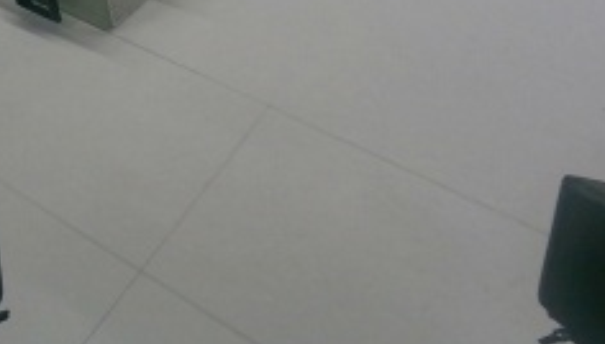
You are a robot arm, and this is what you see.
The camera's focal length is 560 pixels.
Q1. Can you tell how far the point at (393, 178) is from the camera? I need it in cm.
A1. About 23.5 cm.

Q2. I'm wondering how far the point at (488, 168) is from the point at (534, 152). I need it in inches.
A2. About 0.9 in.

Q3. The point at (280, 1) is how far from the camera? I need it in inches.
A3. About 11.3 in.

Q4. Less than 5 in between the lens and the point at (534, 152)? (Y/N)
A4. N.

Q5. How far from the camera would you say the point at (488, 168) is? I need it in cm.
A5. About 24.2 cm.

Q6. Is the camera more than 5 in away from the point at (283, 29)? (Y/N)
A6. Y.

